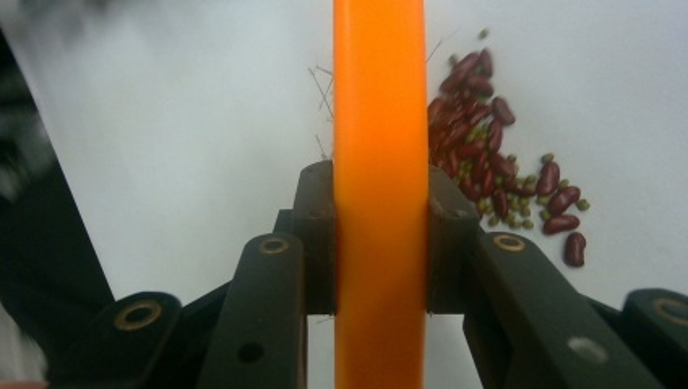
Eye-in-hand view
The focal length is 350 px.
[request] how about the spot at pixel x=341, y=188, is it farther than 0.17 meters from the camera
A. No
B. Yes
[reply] A
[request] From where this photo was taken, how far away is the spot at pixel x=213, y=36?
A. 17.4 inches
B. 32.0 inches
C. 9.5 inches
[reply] C
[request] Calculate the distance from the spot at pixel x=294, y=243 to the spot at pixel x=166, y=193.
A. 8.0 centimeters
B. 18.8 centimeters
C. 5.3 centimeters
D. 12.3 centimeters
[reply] B
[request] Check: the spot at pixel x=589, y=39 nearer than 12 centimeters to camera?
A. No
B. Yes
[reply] A
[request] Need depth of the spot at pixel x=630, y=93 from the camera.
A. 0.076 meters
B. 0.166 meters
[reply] B
